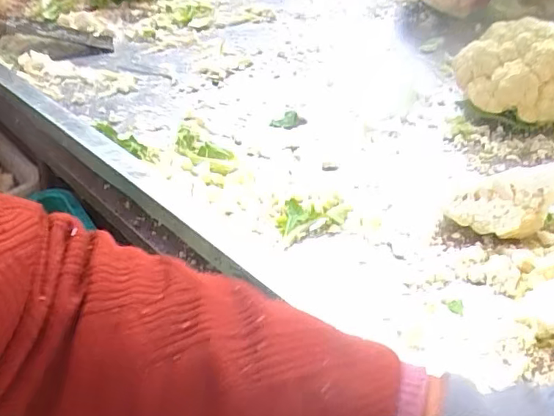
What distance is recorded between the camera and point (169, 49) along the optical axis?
98.4cm

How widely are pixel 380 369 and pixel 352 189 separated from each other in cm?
41.3

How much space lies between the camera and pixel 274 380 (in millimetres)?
242

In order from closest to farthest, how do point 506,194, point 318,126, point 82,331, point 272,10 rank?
1. point 82,331
2. point 506,194
3. point 318,126
4. point 272,10

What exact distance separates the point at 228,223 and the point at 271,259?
0.067 meters

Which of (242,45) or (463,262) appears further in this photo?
(242,45)

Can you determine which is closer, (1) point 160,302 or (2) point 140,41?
(1) point 160,302

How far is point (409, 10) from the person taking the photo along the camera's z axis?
1.096 metres

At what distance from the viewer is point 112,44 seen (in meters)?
1.027

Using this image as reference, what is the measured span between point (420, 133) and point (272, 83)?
0.920ft

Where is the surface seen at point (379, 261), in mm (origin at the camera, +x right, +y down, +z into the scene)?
(105, 54, 542)

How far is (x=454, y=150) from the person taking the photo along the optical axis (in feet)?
2.302

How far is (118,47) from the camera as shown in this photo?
3.378 ft

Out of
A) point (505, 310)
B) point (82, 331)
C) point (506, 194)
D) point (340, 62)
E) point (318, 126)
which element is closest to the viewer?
point (82, 331)

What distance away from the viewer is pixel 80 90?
2.753 ft

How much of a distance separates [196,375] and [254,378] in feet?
0.088

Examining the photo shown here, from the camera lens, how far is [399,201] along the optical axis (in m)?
0.622

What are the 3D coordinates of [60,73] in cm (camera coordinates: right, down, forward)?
(-36.2, -22.5, 89.2)

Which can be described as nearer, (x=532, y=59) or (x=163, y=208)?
(x=163, y=208)

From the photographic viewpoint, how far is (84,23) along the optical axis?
1071 mm

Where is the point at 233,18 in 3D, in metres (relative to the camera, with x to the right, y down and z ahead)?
(-0.093, -0.406, 1.141)

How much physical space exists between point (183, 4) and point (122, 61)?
9.53 inches

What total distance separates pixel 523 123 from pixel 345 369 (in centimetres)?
60.5
